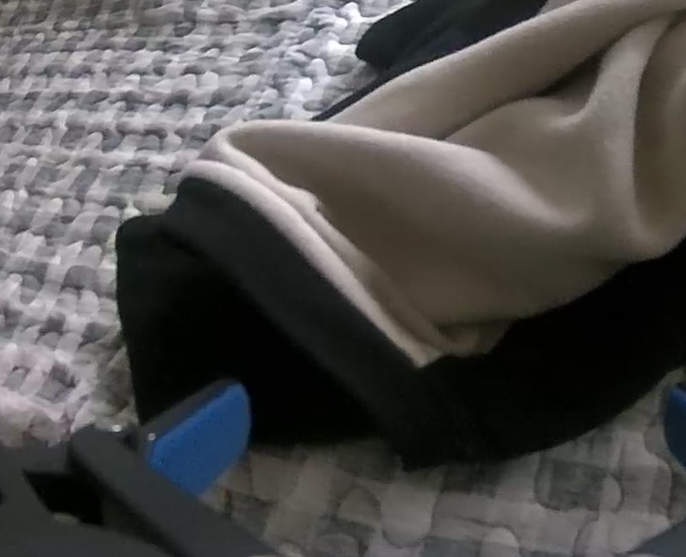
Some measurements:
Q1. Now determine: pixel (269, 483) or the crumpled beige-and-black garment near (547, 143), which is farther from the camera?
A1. pixel (269, 483)

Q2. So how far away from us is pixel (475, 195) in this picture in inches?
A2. 6.9

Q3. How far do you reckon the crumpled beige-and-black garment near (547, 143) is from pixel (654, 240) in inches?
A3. 1.6

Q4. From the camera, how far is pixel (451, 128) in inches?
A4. 8.0

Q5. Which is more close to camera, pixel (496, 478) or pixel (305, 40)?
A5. pixel (496, 478)

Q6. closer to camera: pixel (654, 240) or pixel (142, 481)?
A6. pixel (142, 481)

